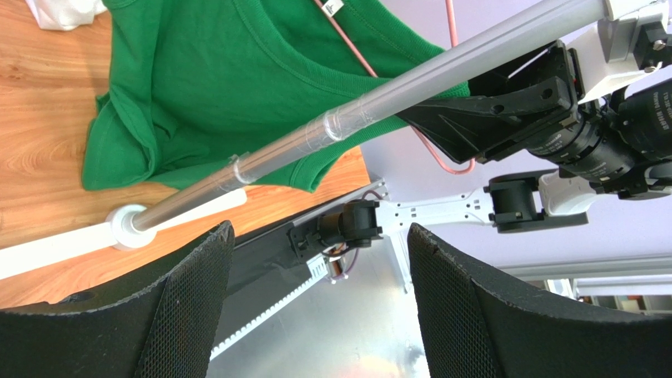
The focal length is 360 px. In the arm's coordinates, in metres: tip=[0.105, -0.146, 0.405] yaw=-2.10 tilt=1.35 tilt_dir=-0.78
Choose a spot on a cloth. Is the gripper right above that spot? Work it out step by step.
Cloth: pixel (235, 64)
Spot straight below the gripper: (54, 280)
Error right in the image: about 0.023 m
Error up in the image: about 0.156 m
Image right, in the arm's axes = (cos(yaw), sin(yaw)) = (cos(-2.10), sin(-2.10)) = (-0.505, -0.863)
Image up, in the arm's axes = (-sin(yaw), cos(yaw)) = (0.863, -0.505)
Move = error right * image right + error up * image up = 0.023 * (-0.505, -0.863) + 0.156 * (0.863, -0.505) = (0.123, -0.099) m
Goal = tip + move = (0.105, -0.146) + (0.123, -0.099) = (0.228, -0.245) m
Length of the move = sqrt(0.123^2 + (-0.099)^2) = 0.158 m
Lined up (within 0.02 m)? 0.158 >= 0.02, so no
